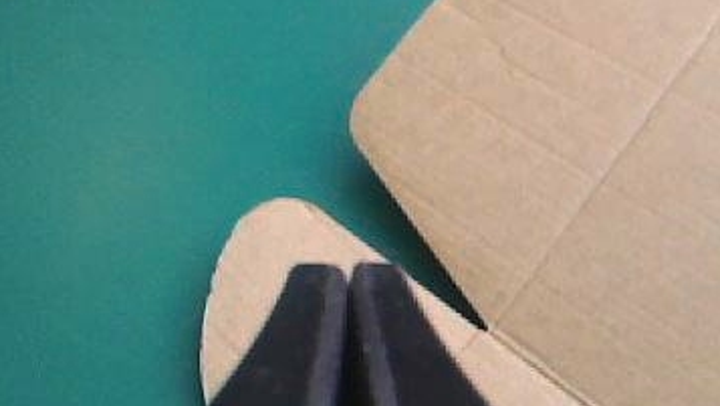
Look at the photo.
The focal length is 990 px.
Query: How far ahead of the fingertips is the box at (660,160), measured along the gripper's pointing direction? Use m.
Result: Approximately 0.204 meters
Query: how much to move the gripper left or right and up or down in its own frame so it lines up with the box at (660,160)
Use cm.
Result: Right 10.9 centimeters / down 7.5 centimeters
